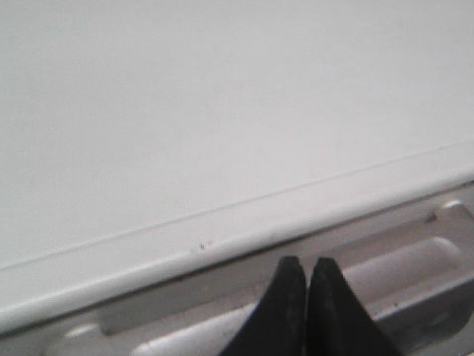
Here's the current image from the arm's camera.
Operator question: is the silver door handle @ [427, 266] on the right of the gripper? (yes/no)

yes

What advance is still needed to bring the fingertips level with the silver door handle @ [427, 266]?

0.023m

